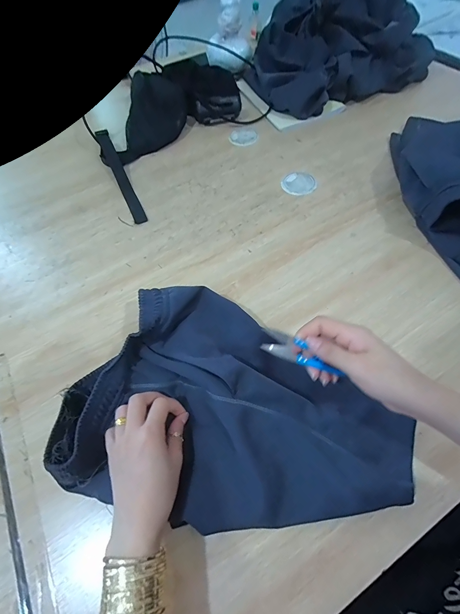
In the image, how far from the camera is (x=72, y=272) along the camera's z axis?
498mm

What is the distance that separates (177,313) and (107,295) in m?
0.158

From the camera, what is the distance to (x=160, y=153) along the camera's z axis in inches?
25.67

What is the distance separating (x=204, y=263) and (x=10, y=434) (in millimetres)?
351

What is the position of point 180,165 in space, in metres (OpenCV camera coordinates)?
(-0.105, -0.300, 0.625)

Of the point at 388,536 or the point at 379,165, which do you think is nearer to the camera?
the point at 388,536

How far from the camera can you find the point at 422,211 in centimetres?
46.0

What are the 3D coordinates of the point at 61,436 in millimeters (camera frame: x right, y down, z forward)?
(-181, 140, 317)

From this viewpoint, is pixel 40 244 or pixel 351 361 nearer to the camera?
pixel 351 361

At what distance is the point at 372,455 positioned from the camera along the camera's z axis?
0.315 meters

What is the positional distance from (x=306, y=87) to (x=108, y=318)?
0.656m

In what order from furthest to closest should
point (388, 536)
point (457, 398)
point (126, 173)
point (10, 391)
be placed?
point (126, 173) > point (10, 391) > point (388, 536) > point (457, 398)

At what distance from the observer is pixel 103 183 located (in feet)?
1.978

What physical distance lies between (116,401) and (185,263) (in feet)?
0.790

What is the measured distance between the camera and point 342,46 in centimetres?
67.5

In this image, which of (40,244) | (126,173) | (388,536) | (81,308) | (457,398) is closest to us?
(457,398)

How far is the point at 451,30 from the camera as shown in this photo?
0.824 meters

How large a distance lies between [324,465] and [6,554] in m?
0.345

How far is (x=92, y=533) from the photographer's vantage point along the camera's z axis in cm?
31.2

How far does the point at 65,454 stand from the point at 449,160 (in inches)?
25.90

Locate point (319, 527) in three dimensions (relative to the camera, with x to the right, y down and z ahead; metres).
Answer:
(0.093, 0.229, 0.306)

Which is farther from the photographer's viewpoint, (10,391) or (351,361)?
(10,391)

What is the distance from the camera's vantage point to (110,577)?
0.241 m
